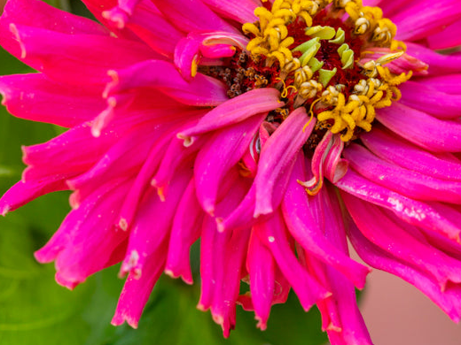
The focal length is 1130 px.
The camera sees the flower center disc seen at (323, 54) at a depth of 178 millimeters.
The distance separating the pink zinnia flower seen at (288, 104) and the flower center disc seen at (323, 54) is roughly 12 millimeters.
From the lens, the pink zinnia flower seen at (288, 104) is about 171 millimeters away.
